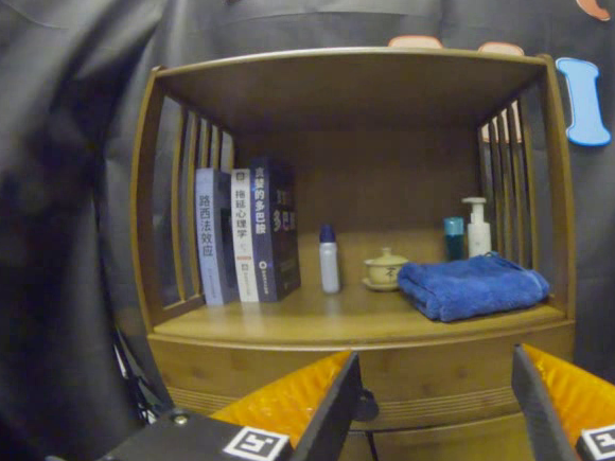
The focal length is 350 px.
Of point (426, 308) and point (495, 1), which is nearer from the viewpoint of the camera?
point (426, 308)

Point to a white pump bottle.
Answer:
(477, 228)

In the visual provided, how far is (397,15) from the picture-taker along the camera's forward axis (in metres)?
0.743

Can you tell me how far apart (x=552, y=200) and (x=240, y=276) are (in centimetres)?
50.2

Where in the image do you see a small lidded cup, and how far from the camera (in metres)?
[385,269], 0.584 metres

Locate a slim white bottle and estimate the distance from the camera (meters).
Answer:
(329, 259), 0.625 meters

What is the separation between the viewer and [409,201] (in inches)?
27.44

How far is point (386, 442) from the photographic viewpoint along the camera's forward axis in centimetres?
35.4

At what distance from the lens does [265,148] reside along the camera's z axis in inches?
29.75

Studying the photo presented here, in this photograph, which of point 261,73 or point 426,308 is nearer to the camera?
point 426,308

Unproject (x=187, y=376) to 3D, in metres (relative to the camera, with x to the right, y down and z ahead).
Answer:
(-0.178, 0.210, 0.403)

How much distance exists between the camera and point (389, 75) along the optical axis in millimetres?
450

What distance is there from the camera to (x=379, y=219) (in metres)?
0.709

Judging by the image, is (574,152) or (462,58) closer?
(462,58)

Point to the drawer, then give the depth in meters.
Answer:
(434, 369), 0.341 meters

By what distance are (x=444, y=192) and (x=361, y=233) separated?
0.204 meters

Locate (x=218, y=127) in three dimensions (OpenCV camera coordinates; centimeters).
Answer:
(-19.7, -22.9, 67.5)

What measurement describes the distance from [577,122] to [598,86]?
0.194 meters

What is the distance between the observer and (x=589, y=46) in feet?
2.181

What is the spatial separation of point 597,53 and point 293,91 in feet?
3.174

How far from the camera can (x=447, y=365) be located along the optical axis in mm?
338

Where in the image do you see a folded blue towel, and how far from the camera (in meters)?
(471, 286), 0.377 meters
